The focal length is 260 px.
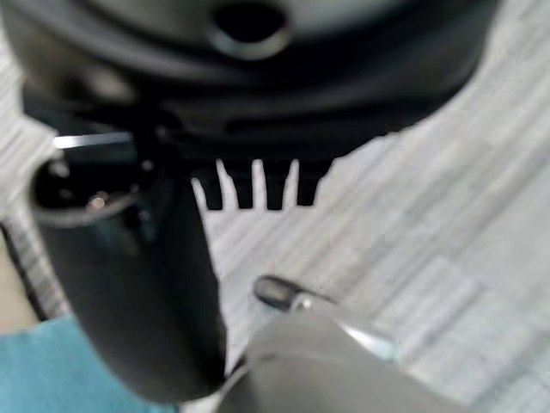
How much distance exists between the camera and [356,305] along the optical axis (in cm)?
57.3

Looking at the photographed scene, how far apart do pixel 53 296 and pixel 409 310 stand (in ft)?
3.26

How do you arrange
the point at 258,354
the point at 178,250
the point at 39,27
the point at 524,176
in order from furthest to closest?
1. the point at 524,176
2. the point at 258,354
3. the point at 178,250
4. the point at 39,27

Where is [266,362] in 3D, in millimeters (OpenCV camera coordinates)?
(-3, 60, 105)

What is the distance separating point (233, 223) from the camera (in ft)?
2.32

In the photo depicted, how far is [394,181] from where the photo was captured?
606 mm

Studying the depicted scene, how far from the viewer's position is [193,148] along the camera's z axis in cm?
6.4

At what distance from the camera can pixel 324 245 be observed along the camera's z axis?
615 millimetres

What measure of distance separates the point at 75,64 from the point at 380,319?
63.1 cm

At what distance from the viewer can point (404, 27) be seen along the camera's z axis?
41 millimetres

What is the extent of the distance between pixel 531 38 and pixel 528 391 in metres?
0.78

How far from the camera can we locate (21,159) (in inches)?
32.61

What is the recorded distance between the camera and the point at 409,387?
3.75 inches

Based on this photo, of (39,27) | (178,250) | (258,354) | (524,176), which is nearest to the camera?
(39,27)

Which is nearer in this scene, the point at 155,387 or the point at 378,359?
the point at 155,387

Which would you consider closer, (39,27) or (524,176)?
(39,27)

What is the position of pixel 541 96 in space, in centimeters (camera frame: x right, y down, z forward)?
(59.6, -26.6, 56.2)

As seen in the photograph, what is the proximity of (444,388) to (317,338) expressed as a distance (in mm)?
572

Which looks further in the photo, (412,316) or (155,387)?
(412,316)

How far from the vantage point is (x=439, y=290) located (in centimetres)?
54.6

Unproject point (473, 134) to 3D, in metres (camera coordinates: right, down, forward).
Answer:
(0.452, -0.185, 0.586)

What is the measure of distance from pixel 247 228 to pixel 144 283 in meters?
0.62

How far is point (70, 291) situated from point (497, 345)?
27.66 inches
